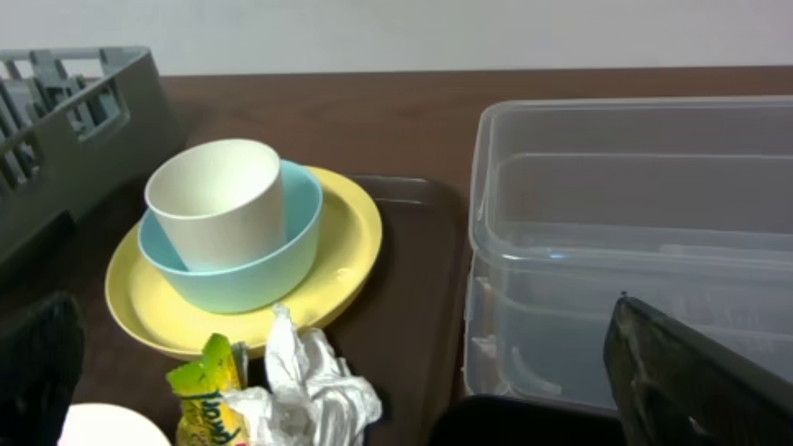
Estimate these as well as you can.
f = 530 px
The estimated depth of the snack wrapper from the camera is 26.3 centimeters.
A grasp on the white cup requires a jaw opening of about 6.7 centimeters.
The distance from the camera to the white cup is 32.3 centimeters.
